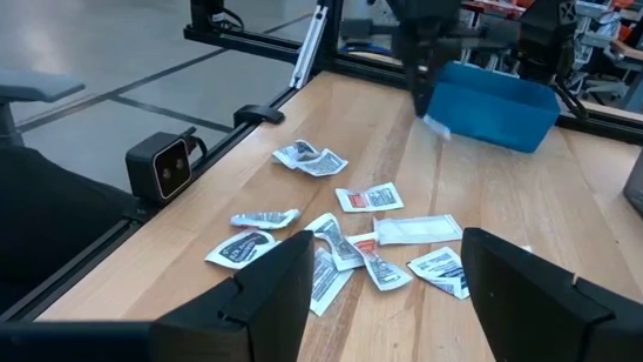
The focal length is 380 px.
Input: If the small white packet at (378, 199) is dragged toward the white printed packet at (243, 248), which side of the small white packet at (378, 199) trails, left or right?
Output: right
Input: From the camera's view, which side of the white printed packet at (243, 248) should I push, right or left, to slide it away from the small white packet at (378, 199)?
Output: right
